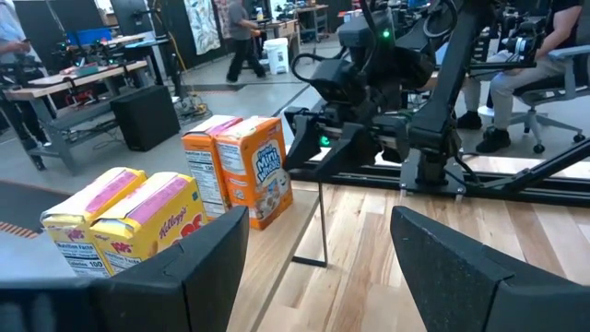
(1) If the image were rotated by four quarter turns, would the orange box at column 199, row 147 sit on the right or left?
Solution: left
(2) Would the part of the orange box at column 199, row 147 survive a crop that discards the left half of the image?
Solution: no
